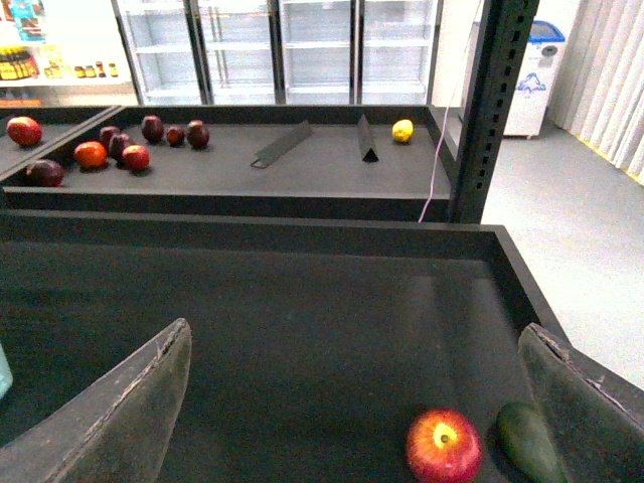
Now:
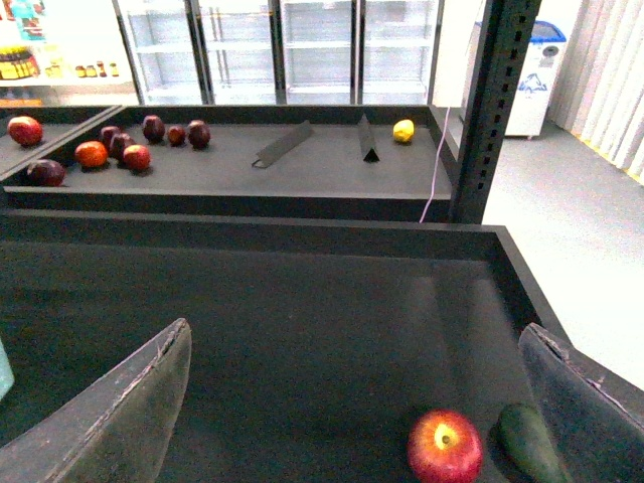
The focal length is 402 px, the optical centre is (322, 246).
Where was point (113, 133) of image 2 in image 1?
[112, 133]
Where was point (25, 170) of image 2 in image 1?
[24, 170]
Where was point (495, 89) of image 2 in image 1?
[494, 88]
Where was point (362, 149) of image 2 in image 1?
[361, 149]
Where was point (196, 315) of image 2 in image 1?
[196, 315]
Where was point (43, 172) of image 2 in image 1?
[42, 172]
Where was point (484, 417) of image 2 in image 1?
[483, 415]
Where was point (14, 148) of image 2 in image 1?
[13, 148]
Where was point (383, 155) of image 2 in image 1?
[383, 155]
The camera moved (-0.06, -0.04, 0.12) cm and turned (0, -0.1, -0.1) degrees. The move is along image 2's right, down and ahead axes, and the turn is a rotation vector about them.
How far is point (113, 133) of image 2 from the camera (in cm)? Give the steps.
In image 1: (112, 133)
Lens distortion: small
Corrected for the turn = (112, 133) rotated by (0, 0.1, 0.1) degrees = (113, 133)
Disparity in x = 113 - 113 = 0 px, too small to triangulate
Depth by eye ≈ 126.0 cm
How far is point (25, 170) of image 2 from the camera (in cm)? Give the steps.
In image 1: (24, 170)
Lens distortion: small
Corrected for the turn = (24, 170) rotated by (0, 0.1, 0.1) degrees = (25, 170)
Disparity in x = 25 - 25 = 0 px, too small to triangulate
Depth by eye ≈ 106.5 cm
